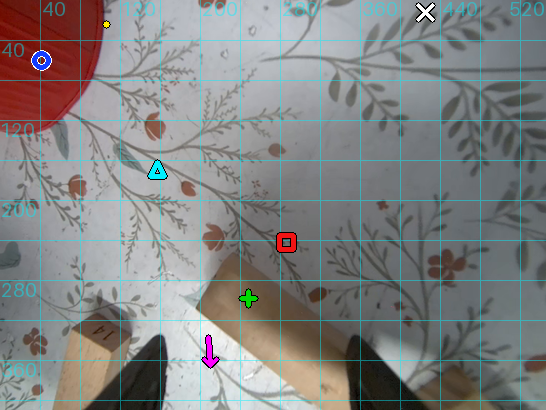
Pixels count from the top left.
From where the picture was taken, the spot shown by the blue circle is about 9.5 cm away.
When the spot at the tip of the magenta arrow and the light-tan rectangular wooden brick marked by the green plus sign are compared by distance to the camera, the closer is the light-tan rectangular wooden brick marked by the green plus sign.
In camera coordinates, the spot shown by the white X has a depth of 9.6 cm.
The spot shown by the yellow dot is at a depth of 11.3 cm.
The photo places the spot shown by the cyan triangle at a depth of 11.7 cm.
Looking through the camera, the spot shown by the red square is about 11.2 cm away.
